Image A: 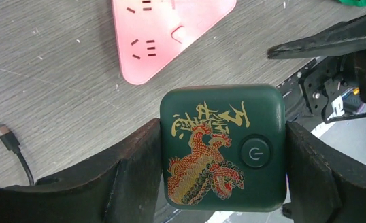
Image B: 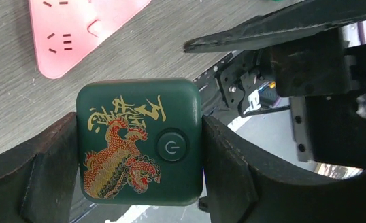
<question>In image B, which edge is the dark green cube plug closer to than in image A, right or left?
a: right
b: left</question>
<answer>b</answer>
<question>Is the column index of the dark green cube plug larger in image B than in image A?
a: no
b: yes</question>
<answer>a</answer>
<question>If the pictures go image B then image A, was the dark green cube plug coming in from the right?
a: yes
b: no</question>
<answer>b</answer>
